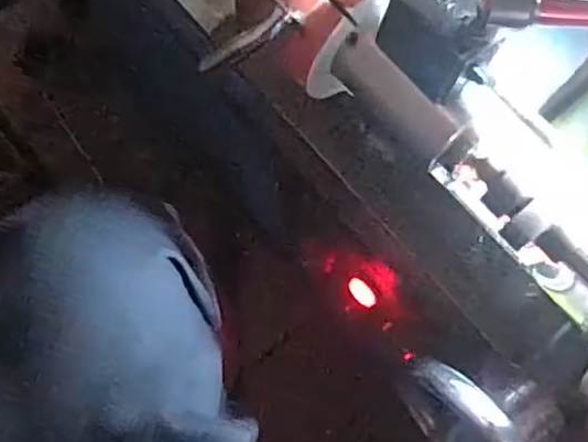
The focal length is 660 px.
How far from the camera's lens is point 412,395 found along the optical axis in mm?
484

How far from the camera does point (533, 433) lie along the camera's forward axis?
1.400 ft

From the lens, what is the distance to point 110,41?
27.75 inches

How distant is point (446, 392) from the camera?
0.414 m

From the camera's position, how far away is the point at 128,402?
0.340 meters

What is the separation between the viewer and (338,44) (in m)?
0.336

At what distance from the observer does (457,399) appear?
40.9cm

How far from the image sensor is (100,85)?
2.367ft

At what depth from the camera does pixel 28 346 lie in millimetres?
350
